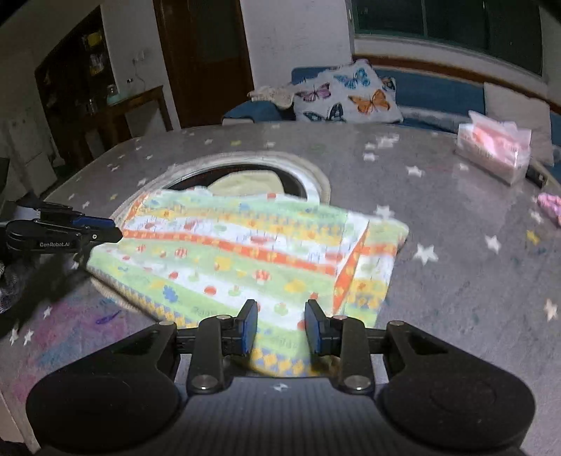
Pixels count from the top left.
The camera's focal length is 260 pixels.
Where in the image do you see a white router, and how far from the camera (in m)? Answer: White router not found.
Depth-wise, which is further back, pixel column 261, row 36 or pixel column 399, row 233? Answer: pixel column 261, row 36
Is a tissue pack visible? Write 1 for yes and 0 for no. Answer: 1
